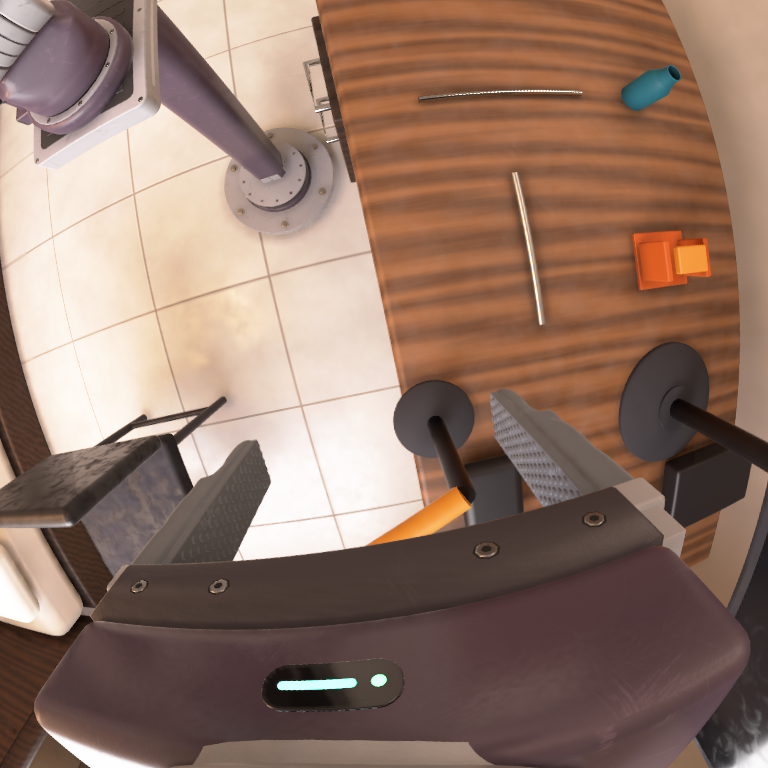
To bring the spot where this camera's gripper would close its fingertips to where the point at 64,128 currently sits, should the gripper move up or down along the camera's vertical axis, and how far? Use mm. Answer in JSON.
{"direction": "up", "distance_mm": 264}

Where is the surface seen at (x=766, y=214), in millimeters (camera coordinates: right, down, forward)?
(1063, -471, 672)

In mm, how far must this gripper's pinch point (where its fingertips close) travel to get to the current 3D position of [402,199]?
421

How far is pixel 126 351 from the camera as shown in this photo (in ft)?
4.210

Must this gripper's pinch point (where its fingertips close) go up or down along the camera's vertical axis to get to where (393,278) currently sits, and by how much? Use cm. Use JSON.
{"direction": "up", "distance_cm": 16.9}

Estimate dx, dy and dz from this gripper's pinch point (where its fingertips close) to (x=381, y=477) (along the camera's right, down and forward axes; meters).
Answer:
(-0.005, 0.312, 1.235)

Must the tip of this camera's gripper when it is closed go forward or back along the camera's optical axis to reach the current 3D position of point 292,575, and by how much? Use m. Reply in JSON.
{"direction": "back", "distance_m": 0.117}

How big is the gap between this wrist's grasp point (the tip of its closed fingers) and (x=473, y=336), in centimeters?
40.0

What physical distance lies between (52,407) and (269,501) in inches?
42.66

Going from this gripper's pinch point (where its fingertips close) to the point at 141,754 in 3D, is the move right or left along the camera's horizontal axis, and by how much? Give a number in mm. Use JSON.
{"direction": "left", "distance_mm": 29}

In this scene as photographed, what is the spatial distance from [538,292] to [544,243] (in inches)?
2.91

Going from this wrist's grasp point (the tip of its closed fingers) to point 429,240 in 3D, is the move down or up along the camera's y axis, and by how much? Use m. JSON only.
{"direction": "up", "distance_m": 0.221}

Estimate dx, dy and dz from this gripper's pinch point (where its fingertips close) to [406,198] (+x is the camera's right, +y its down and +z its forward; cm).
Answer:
(3.4, -27.7, 31.7)

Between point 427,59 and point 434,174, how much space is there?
0.191 m

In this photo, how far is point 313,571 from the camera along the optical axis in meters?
0.067

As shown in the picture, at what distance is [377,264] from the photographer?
0.526m

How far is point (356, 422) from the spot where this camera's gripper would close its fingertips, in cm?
118.8

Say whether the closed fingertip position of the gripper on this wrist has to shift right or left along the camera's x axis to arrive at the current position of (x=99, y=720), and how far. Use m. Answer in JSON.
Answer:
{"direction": "left", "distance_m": 0.038}

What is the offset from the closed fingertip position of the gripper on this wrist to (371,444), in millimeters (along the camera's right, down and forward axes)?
(-40, 185, 1201)

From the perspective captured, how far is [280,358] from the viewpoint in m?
1.303
